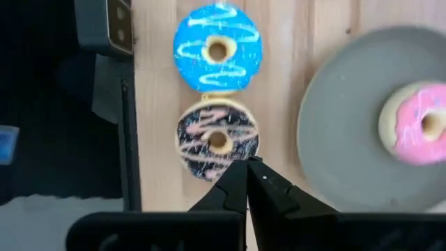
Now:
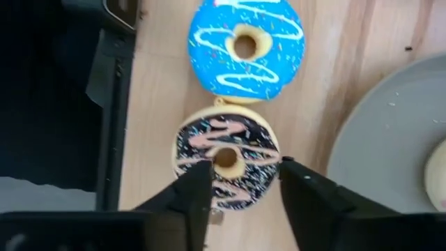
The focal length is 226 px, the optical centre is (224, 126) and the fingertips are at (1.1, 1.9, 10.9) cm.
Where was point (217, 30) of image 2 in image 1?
[193, 44]
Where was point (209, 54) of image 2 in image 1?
[190, 62]
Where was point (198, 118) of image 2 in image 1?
[190, 112]
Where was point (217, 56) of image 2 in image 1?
[196, 63]
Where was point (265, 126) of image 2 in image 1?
[243, 109]
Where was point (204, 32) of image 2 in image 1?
[184, 47]
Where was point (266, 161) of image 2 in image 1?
[247, 137]
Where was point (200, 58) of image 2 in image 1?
[184, 66]
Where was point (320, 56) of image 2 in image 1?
[278, 47]
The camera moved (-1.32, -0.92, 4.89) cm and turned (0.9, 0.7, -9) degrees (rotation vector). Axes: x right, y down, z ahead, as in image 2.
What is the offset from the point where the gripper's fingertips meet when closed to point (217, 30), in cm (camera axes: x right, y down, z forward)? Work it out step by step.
Match in image 1: (193, 44)
Lens distortion: small
With the camera's turn undone = (193, 44) rotated by (-0.9, -0.7, 9) degrees = (203, 44)
Disparity in x = 203 - 217 = -14 px
Pixels from centre = 203 - 224 = -21 px
Depth = (focal length * move right - pixels from centre * move ahead) / disparity = (226 * (-1.32) - (-21) * 4.89) / (-14) = (-298.32 - (-102.69)) / (-14) = -195.63 / (-14) = 14.0 cm
Right of the camera = (x - centre x) * depth / focal length = (217 - 224) * 14.0 / 226 = -0.4 cm
Down from the camera = (y - centre y) * depth / focal length = (30 - 126) * 14.0 / 226 = -5.9 cm
From the fingertips = (right, down, depth) - fingertips = (-0.4, -5.9, 14.0) - (1.1, 1.9, 10.9) = (-1.5, -7.8, 3.1) cm
Is that point where the fingertips would close? no
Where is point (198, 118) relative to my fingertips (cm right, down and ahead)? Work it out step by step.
Match in image 1: (190, 112)
Lens distortion: small
With the camera's turn undone = (190, 112) rotated by (-0.9, -0.7, 9) degrees = (190, 110)
Disparity in x = 190 - 198 = -8 px, too small to triangulate
Depth: about 15.3 cm
Right of the camera = (x - centre x) * depth / focal length = (198 - 224) * 15.3 / 226 = -1.8 cm
Down from the camera = (y - centre y) * depth / focal length = (118 - 126) * 15.3 / 226 = -0.5 cm
From the fingertips = (right, down, depth) - fingertips = (-1.8, -0.5, 15.3) - (1.1, 1.9, 10.9) = (-2.9, -2.4, 4.4) cm
Is that point where the fingertips would close? no
